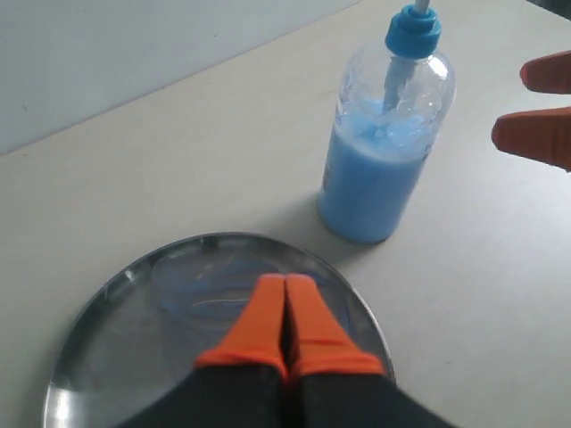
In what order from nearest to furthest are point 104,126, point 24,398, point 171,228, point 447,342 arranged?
point 24,398, point 447,342, point 171,228, point 104,126

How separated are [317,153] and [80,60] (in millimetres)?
277

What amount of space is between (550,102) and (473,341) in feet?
1.24

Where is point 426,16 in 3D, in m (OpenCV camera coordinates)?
(0.093, -0.116, 0.290)

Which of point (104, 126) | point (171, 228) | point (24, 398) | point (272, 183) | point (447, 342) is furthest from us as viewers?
point (104, 126)

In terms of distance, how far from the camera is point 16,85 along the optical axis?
0.45 metres

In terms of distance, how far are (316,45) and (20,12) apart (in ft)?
1.26

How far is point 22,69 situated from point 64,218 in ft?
0.50

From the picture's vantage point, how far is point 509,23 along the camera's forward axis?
715mm

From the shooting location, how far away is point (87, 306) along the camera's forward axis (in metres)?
0.37

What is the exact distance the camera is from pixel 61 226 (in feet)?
1.44

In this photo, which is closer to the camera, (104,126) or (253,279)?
(253,279)

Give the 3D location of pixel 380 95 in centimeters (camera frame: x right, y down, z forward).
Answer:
(6.7, -6.9, 30.8)

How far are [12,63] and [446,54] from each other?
0.55 m

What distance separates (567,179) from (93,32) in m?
0.55

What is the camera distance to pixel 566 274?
42.6 cm

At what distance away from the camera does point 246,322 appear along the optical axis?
0.296ft

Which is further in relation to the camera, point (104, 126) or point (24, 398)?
point (104, 126)

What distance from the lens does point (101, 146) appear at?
510 millimetres

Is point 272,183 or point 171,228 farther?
point 272,183

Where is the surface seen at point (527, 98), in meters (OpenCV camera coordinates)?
(0.326, -0.128, 0.594)

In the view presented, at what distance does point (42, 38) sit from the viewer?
43.6 cm

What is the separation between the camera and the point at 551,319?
0.40 meters
